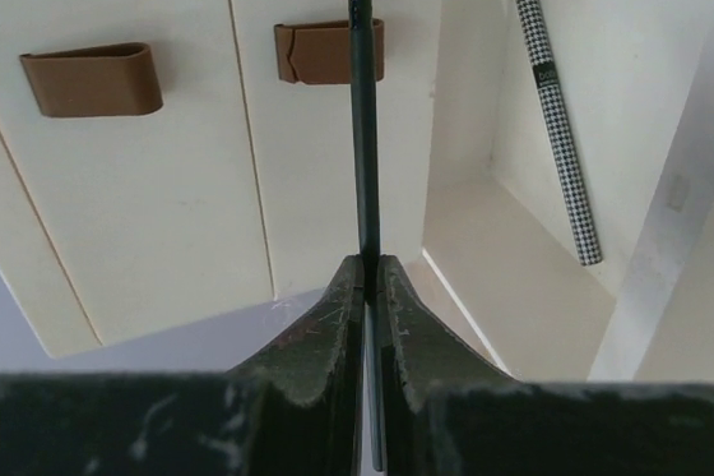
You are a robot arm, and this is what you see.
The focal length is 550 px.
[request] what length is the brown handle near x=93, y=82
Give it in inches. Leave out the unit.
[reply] 1.4
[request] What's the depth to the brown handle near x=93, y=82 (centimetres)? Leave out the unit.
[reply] 16.5
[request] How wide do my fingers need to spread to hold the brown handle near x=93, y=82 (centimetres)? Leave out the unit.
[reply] 2.0
